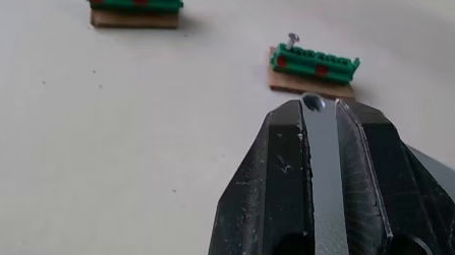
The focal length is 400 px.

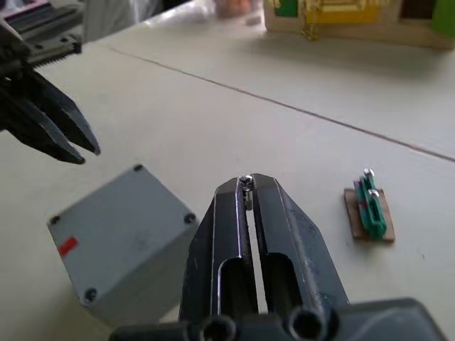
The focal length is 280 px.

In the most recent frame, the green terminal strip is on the right.
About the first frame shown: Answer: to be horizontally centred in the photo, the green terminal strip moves left.
